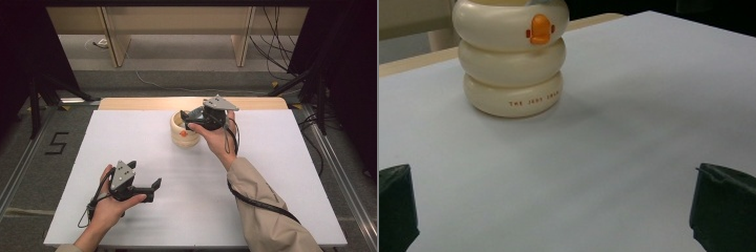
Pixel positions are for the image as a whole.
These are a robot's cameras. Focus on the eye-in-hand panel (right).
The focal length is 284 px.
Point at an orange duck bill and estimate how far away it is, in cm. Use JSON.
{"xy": [540, 28], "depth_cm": 22.1}
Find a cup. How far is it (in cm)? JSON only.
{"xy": [514, 64], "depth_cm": 24.3}
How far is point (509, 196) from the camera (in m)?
0.206
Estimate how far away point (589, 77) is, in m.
0.353
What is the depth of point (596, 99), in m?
0.311
